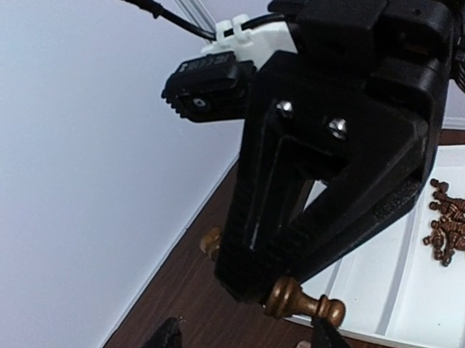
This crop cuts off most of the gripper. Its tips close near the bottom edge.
* **gripper approach distance the white tray seen at (408, 302):** 15 cm
* **end effector to the chessman seen at (450, 230) axial:** 19 cm
* **the white tray seen at (408, 302) side relative to gripper (left/right):** Right
* **the chessman seen at (450, 230) horizontal side vs hand:** Right
